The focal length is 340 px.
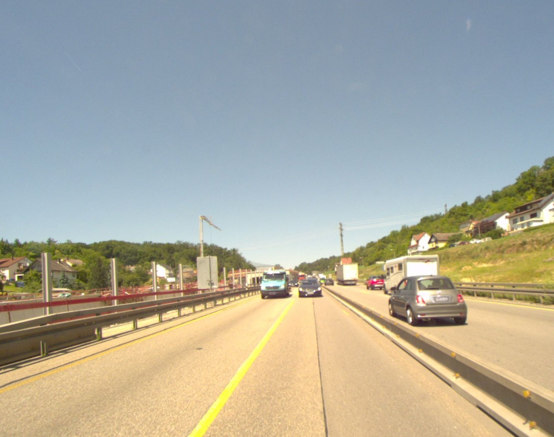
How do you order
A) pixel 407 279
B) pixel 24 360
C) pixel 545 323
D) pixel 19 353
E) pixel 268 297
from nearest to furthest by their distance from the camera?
pixel 19 353, pixel 24 360, pixel 545 323, pixel 407 279, pixel 268 297

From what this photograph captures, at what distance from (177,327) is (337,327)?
19.3 feet

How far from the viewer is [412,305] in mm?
8816

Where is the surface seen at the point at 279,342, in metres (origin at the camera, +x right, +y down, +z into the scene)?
(0.09, 3.20, 8.47)

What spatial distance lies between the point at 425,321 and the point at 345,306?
8.78 m

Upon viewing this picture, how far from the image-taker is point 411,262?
65.1 ft

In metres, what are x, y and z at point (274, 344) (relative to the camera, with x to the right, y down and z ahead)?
(-0.05, 3.15, 8.16)

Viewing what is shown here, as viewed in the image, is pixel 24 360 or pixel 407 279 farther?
pixel 407 279

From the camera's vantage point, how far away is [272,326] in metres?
11.3

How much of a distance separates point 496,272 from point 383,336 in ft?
132

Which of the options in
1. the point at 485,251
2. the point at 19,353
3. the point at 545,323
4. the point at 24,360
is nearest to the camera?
the point at 19,353

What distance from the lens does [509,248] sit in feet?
215

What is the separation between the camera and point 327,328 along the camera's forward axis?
10501 millimetres

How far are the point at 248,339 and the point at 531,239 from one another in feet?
235

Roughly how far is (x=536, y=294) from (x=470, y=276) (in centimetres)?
3022

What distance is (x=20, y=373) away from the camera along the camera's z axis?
263 inches

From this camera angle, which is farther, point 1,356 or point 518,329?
point 518,329

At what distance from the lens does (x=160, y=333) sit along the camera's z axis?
1105cm

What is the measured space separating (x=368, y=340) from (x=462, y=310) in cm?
240

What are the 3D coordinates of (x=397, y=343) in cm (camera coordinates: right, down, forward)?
(262, 267, 680)

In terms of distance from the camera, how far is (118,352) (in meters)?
8.24

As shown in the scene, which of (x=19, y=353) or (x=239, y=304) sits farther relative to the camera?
(x=239, y=304)

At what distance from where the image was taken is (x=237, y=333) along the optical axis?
1035cm
